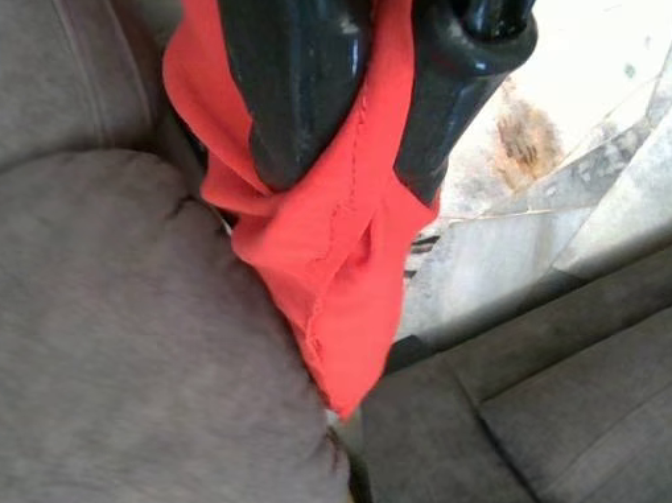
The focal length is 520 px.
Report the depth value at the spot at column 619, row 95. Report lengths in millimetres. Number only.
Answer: 906
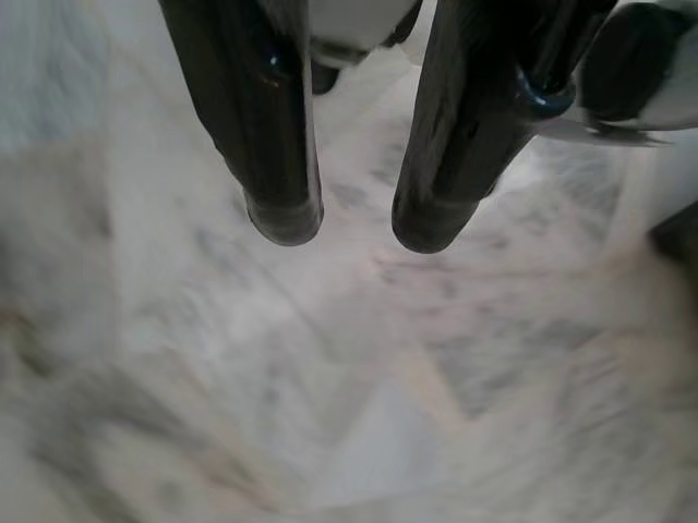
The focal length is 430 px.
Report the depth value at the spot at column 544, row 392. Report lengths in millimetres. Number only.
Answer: 796
